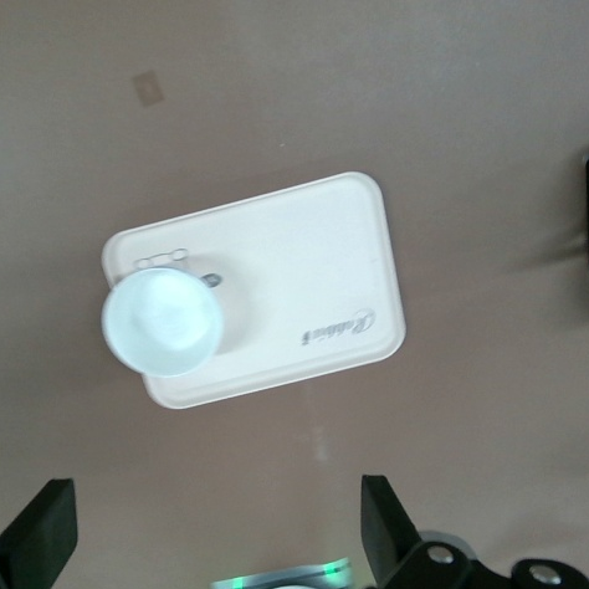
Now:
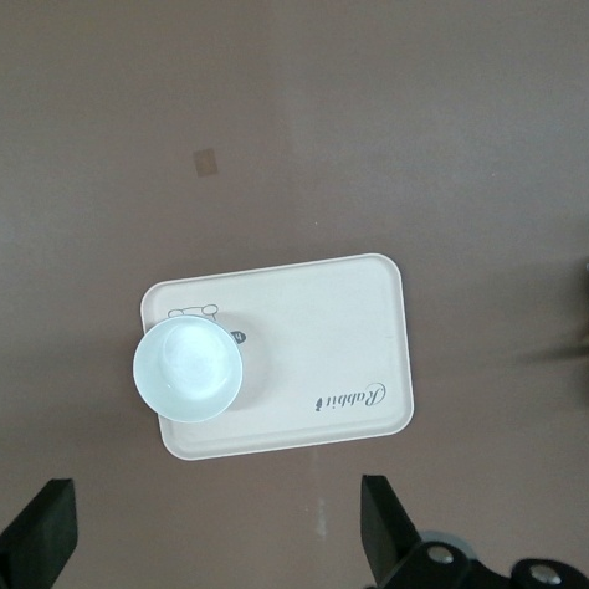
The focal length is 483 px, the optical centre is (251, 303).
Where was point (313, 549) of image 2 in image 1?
[315, 475]
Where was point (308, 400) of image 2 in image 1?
[294, 335]
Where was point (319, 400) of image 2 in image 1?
[306, 334]
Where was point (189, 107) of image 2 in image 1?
[118, 21]
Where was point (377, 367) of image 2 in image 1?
[362, 293]
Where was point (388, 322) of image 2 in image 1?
[371, 245]
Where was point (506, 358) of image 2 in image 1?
[497, 268]
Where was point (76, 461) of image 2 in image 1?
[66, 423]
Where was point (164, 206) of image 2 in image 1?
[110, 146]
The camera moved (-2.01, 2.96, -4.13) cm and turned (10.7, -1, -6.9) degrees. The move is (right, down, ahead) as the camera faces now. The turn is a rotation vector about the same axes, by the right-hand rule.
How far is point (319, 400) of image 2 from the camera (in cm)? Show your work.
Match in image 1: (306, 334)
Lens distortion: small
Corrected for the turn = (306, 334) rotated by (-10.7, 1, 6.9) degrees = (307, 434)
Shift in y = 434 - 400 = 34 px
Pixels from centre = 434 - 303 = 131 px
Depth = (focal length × move down - pixels from centre × move ahead) / shift = (483 × 2.96 - 131 × (-4.13)) / 34 = (1429.68 - (-541.03)) / 34 = 1970.71 / 34 = 58.0 cm
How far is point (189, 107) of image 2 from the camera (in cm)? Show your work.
Match in image 1: (118, 21)
Lens distortion: small
Corrected for the turn = (118, 21) rotated by (-10.7, 1, 6.9) degrees = (165, 120)
Shift in x = 165 - 189 = -24 px
Pixels from centre = 165 - 251 = -86 px
Depth = (focal length × move right - pixels from centre × move ahead) / shift = (483 × (-2.01) - (-86) × (-4.13)) / (-24) = (-970.83 - 355.18) / (-24) = -1326.01 / (-24) = 55.3 cm
